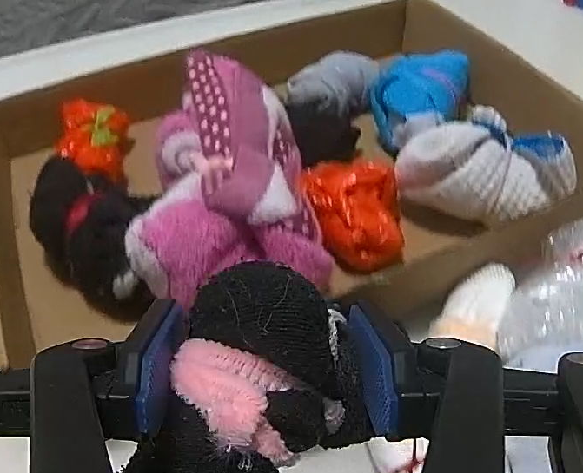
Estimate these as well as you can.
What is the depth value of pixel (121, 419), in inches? 3.9
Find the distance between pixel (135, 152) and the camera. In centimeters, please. 40.4
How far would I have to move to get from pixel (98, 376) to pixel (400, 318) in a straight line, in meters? 0.201
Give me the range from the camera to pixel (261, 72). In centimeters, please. 44.6
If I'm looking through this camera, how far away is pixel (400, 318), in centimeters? 28.5
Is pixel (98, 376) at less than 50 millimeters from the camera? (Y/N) N.
